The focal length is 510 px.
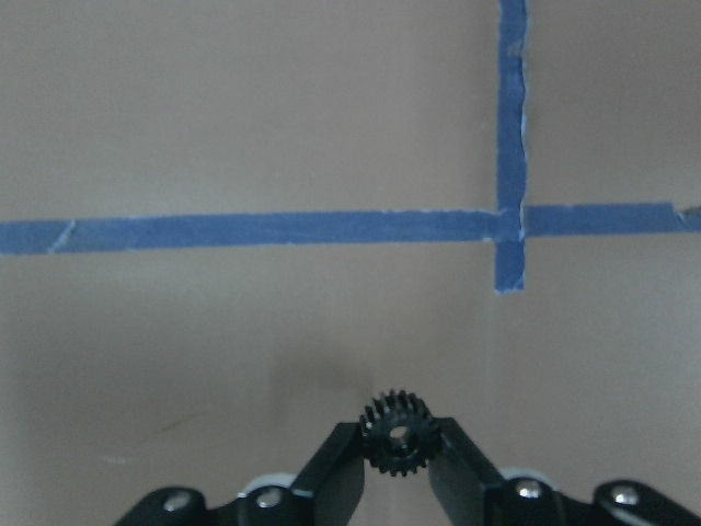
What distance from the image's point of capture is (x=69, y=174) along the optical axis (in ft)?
0.504

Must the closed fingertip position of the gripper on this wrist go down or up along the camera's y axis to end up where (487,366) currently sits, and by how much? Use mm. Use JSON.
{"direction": "up", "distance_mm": 23}

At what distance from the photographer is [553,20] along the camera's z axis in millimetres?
156

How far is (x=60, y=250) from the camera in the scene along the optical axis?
157 millimetres

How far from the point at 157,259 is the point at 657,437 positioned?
18.1 centimetres

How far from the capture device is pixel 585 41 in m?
0.157

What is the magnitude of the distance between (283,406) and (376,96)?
10.3cm

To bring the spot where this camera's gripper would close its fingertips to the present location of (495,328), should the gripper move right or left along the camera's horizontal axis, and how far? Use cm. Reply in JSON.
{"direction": "right", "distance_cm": 3.5}

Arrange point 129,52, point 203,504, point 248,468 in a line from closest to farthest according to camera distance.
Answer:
point 203,504 < point 129,52 < point 248,468

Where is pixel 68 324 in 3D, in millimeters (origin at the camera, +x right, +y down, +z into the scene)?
(-90, 19, 160)

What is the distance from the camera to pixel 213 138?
155 millimetres

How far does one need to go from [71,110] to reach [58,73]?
11 millimetres

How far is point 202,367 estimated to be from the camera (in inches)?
6.48

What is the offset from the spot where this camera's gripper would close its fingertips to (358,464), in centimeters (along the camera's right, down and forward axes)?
(-1.1, -0.4, -2.4)

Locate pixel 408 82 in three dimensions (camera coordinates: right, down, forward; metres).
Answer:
(0.017, -0.056, 0.156)

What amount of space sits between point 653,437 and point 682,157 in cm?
9.7

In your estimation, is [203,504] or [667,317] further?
[667,317]

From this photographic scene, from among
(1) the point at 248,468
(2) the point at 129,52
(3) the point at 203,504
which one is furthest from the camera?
(1) the point at 248,468

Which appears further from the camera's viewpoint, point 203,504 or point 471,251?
point 471,251

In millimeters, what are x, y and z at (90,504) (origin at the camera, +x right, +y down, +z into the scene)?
(-88, 80, 169)

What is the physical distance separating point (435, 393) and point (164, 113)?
0.124 meters

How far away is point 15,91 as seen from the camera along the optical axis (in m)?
0.149

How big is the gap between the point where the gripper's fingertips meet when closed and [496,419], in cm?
3.9

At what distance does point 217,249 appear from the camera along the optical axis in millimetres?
159

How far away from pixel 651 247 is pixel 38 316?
19.9cm

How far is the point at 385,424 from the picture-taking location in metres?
0.140
